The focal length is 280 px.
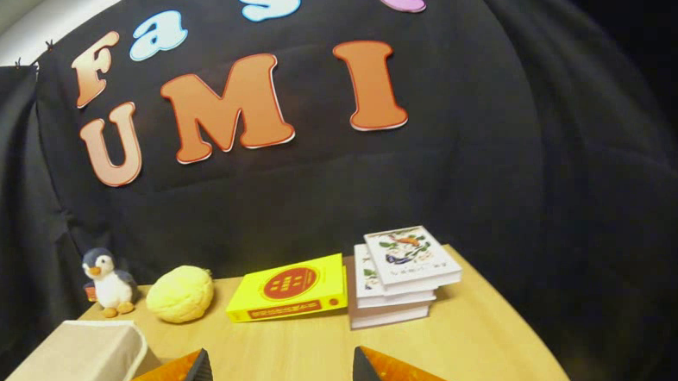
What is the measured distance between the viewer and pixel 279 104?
741 millimetres

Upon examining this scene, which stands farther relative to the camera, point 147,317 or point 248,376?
point 147,317

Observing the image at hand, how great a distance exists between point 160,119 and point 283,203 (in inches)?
19.68

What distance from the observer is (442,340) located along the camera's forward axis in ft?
1.238

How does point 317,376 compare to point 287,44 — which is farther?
point 287,44

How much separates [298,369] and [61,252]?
1.159 m

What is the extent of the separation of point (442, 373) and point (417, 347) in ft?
0.249

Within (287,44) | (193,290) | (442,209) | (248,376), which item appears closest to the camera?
(248,376)

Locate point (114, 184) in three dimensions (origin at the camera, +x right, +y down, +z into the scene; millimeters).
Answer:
(-779, -65, 775)

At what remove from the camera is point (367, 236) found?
664mm

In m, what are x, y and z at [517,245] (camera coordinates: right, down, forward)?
(0.613, 0.170, 0.805)

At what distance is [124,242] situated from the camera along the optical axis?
0.824 meters

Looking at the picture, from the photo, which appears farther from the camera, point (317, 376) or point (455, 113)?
point (455, 113)

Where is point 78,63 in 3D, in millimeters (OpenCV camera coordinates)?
(-960, -683, 652)

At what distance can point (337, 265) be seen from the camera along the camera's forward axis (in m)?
0.577

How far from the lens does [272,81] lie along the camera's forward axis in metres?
0.722

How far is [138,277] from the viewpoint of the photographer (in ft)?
2.799

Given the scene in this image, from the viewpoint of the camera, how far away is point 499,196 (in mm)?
785

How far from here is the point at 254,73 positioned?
71.4cm

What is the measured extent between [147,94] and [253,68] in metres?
0.362

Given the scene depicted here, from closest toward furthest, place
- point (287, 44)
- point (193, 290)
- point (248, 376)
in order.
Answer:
point (248, 376), point (193, 290), point (287, 44)

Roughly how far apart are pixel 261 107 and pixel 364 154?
1.039 ft

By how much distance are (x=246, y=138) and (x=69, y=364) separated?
73.0 cm
